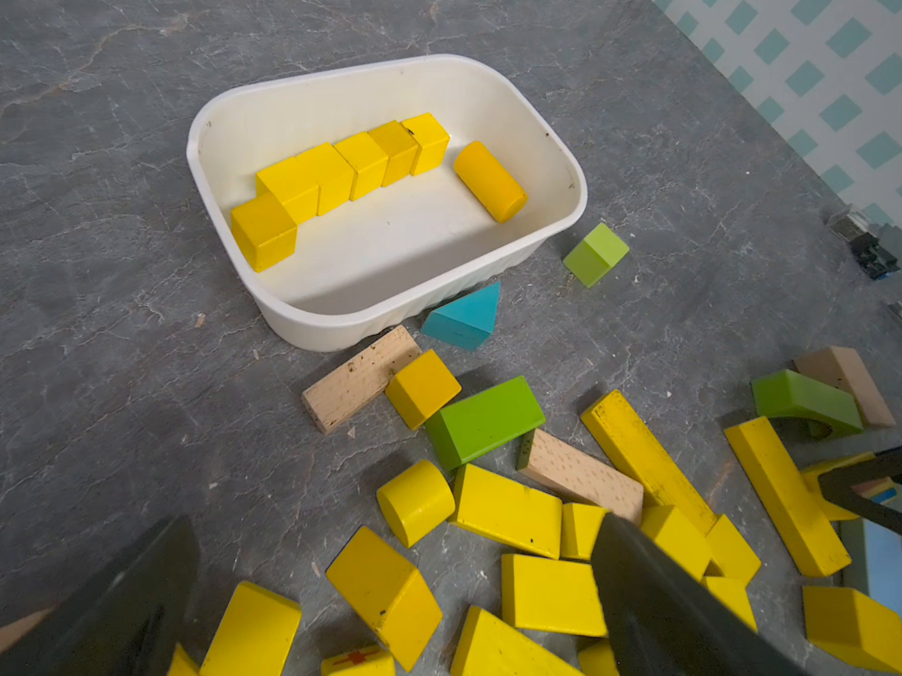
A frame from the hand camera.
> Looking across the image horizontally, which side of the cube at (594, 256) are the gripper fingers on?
Left
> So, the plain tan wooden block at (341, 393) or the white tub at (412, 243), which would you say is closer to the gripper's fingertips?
The plain tan wooden block
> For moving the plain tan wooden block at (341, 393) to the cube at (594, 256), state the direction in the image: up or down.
Up
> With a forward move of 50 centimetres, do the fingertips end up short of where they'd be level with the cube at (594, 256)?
No
